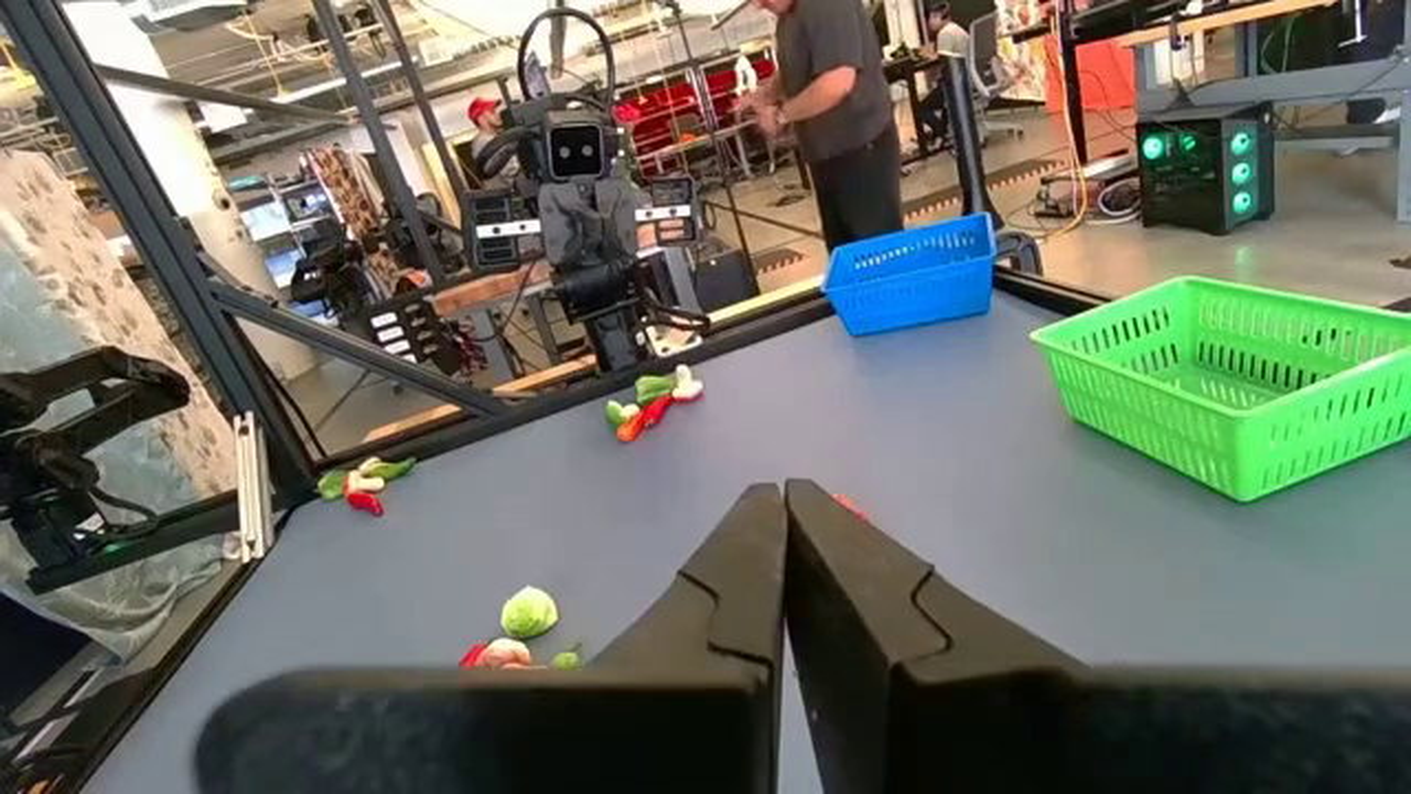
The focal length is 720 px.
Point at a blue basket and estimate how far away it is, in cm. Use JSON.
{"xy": [909, 276], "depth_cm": 62.1}
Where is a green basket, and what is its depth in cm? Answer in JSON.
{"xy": [1242, 378], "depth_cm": 41.4}
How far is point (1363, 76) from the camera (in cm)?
286.6
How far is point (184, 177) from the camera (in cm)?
335.9
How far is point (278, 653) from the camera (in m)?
0.444
